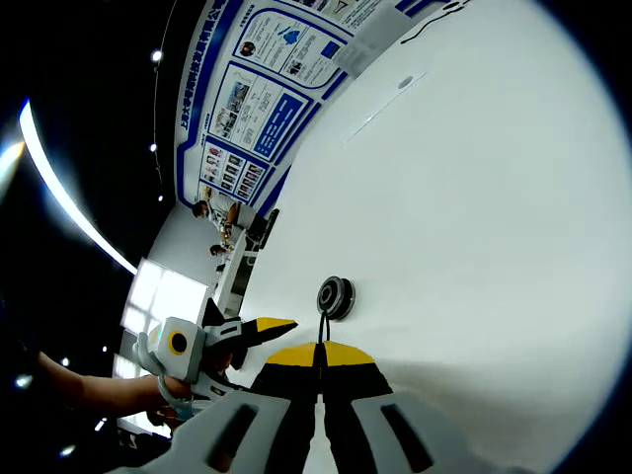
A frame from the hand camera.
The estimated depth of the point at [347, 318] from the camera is 19.1 cm.
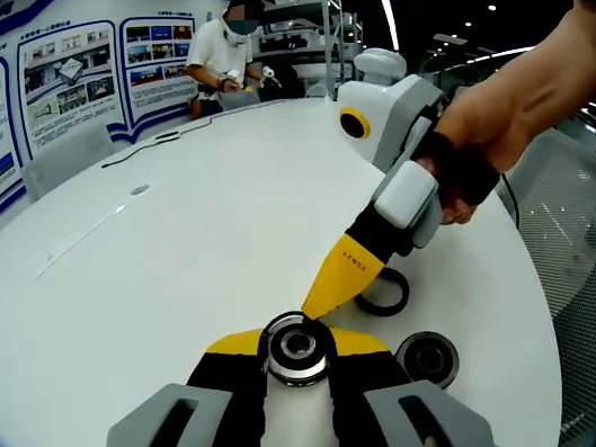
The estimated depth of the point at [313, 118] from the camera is 79.8 cm.
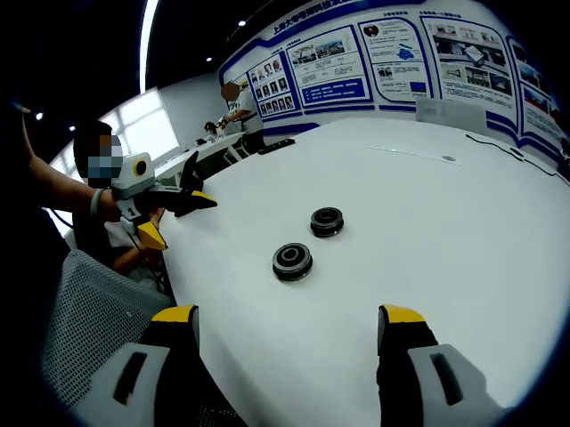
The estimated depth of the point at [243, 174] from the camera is 53.5 cm.
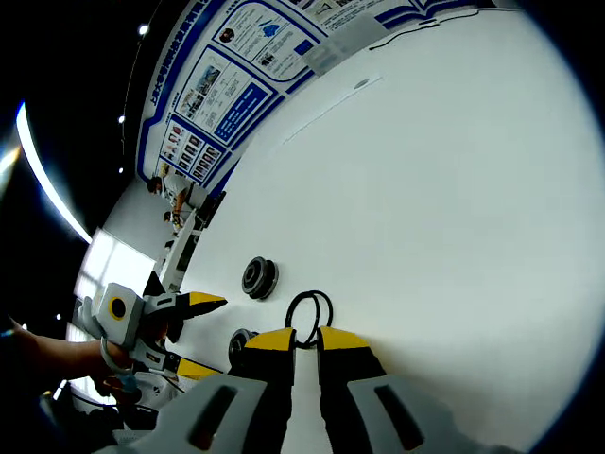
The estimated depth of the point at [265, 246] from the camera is 24.8 cm.
